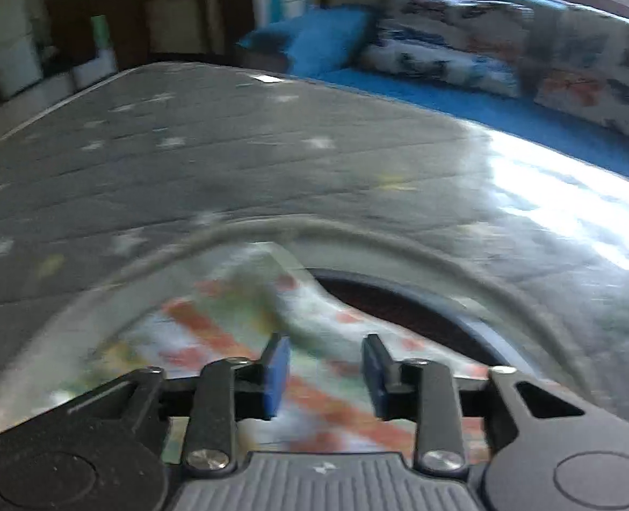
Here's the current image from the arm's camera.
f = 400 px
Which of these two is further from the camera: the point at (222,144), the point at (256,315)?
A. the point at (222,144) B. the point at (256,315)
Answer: A
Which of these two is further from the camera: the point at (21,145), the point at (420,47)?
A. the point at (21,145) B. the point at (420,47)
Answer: B
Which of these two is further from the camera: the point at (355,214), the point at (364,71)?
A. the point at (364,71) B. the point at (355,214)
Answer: A
